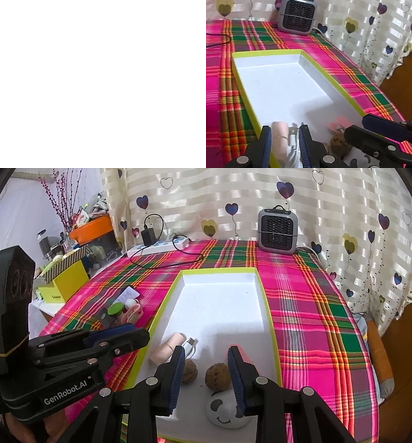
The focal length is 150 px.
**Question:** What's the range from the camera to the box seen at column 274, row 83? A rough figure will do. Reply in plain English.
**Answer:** 26 centimeters, roughly.

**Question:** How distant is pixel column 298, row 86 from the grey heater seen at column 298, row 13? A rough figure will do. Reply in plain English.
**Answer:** approx 29 centimeters

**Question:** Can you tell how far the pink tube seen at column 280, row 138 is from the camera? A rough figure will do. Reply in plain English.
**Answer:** Its depth is about 16 centimeters.

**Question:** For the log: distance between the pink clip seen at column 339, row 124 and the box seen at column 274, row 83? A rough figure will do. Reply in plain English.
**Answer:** I get 13 centimeters.

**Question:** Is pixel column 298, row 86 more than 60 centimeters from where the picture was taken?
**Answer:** Nope

